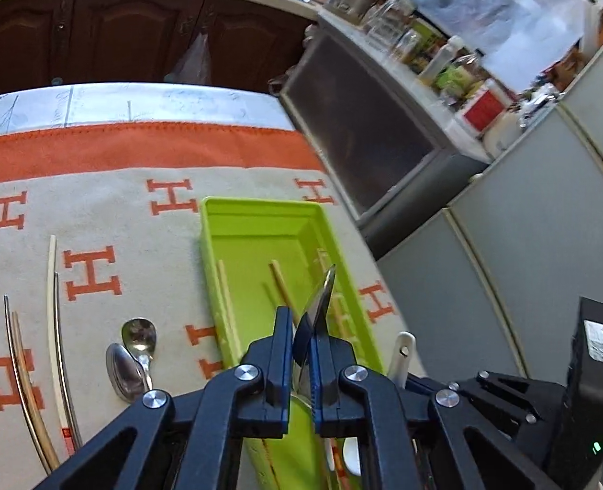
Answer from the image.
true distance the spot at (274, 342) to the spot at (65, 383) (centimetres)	17
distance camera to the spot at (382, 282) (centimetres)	34
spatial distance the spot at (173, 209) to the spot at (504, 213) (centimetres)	54
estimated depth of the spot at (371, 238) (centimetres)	75
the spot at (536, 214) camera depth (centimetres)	40
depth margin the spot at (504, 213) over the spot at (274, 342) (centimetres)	36
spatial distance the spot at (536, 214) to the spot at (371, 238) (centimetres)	43
